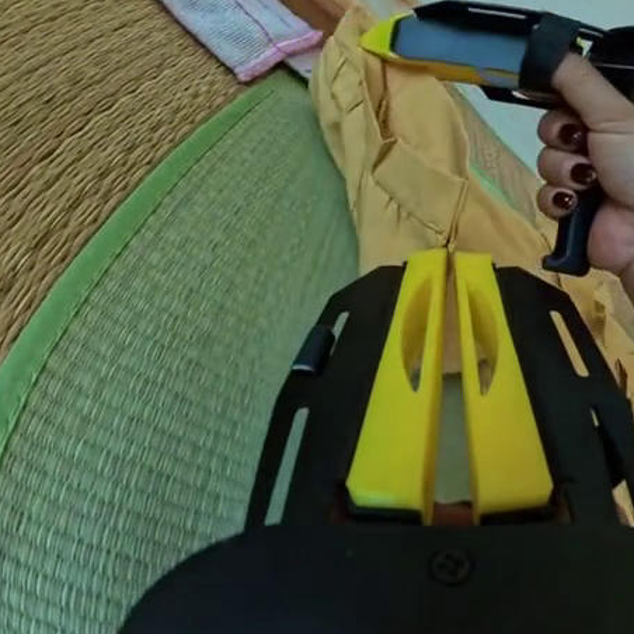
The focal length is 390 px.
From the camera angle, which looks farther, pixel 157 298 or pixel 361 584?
pixel 157 298

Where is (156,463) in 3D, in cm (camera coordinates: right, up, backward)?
(-8.5, -7.4, -19.5)

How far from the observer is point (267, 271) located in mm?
300

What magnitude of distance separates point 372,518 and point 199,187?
28.2 centimetres

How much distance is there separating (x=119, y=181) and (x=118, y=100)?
8.3cm

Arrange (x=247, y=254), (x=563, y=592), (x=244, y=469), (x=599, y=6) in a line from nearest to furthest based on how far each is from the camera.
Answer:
(x=563, y=592)
(x=244, y=469)
(x=247, y=254)
(x=599, y=6)

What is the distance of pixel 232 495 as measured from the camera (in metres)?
0.209

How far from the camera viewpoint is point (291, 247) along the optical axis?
0.325 meters

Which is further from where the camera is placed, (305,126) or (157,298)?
(305,126)

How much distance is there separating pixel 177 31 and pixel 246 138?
162 millimetres

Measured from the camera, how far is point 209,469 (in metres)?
0.210

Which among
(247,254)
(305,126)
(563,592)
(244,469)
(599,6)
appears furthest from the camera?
(599,6)

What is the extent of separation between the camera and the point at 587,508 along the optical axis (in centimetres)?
5.2

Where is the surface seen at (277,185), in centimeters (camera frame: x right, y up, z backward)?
(-4.0, 11.4, -34.5)

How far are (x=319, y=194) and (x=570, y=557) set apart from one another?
0.363 metres

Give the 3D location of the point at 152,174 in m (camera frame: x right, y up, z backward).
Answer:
(-0.125, 0.096, -0.272)

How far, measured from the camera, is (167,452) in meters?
0.201

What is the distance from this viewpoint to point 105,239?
0.232 meters

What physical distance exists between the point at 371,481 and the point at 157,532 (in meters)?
0.160

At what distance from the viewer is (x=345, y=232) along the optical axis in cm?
36.9

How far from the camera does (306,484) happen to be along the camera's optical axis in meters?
0.071

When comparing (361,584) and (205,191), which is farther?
(205,191)

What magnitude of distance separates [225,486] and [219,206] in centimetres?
19.5
